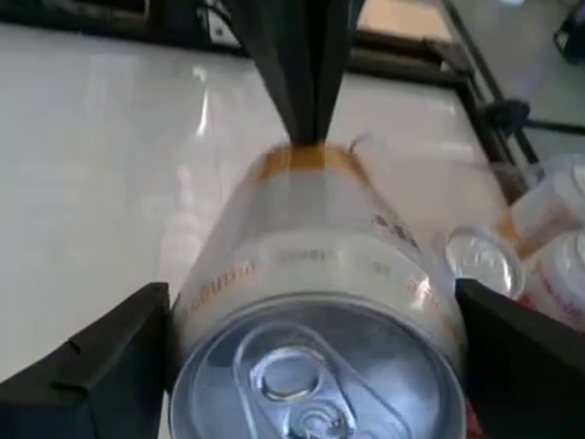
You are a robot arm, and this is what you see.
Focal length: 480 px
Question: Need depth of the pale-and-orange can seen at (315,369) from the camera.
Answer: 9 cm

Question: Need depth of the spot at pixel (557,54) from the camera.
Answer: 282 cm

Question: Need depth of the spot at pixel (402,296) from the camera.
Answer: 9 cm

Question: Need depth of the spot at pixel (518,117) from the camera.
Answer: 59 cm

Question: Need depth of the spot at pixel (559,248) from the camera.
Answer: 35 cm

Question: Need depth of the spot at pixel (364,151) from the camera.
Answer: 51 cm

